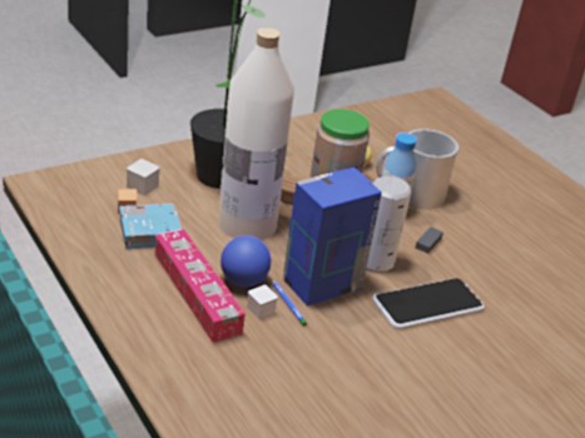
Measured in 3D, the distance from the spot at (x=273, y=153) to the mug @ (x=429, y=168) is 0.28 metres.
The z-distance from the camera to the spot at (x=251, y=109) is 1.27 metres.
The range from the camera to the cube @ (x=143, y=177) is 1.44 metres.
